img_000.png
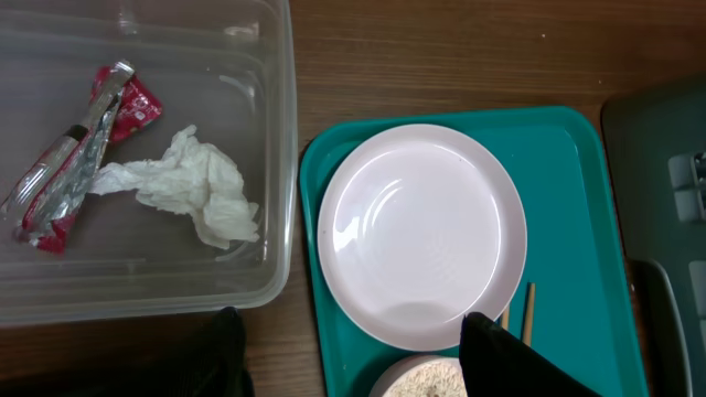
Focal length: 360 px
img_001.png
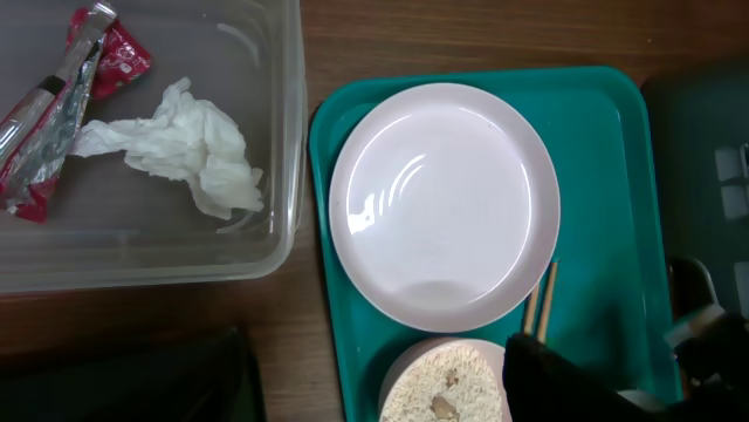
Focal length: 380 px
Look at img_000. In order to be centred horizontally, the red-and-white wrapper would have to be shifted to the right.
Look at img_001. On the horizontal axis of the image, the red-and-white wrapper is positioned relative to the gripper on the left.
